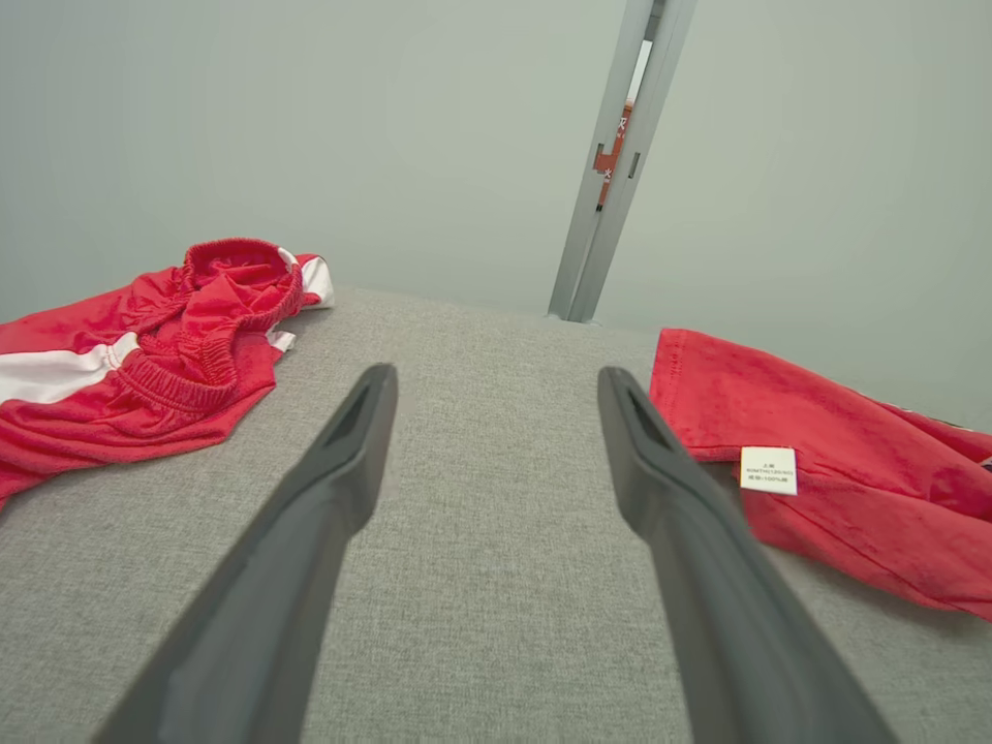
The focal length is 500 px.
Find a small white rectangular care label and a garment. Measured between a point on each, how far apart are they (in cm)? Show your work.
Small white rectangular care label: pixel (768, 473), depth ≈ 25.4 cm
Garment: pixel (121, 378), depth ≈ 25.4 cm
Gap across the image ≈ 33.3 cm
Depth gap = 25.4 - 25.4 = 0.0 cm
Distance = √(gap across the image² + depth gap²) = √(33.3² + 0.0²) = 33.3 cm
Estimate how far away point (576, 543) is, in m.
0.24
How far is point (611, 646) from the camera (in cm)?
20.6
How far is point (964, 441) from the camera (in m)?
0.29
